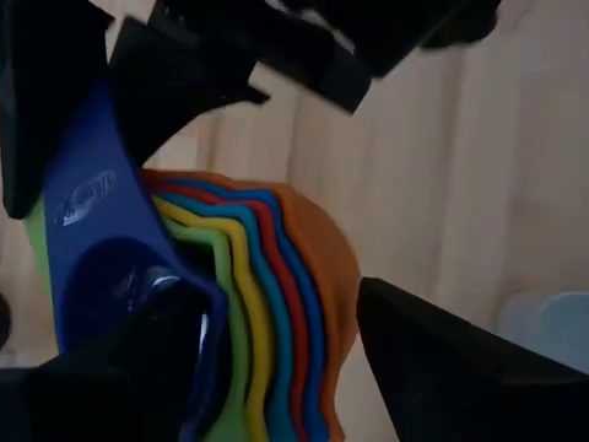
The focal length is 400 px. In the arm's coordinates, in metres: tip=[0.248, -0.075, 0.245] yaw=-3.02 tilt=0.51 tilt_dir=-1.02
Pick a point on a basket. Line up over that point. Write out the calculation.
Basket: at (577, 332)
Going straight down, the gripper lands at: (284, 294)
Error right in the picture ≈ 0.193 m
Error up in the picture ≈ -0.044 m
Picture right, in the arm's axes = (cos(yaw), sin(yaw)) = (cos(-3.02), sin(-3.02)) = (-0.993, -0.121)
Picture up, in the arm's axes = (-sin(yaw), cos(yaw)) = (0.121, -0.993)
Move = error right · picture right + error up · picture up = 0.193 · (-0.993, -0.121) + (-0.044) · (0.121, -0.993) = (-0.197, 0.020) m
Goal = tip + move = (0.248, -0.075) + (-0.197, 0.020) = (0.051, -0.055) m
Distance to move = √((-0.197)² + 0.020²) = 0.198 m
Lined up before moving (within 0.02 m)? 0.198 ≥ 0.02, so no
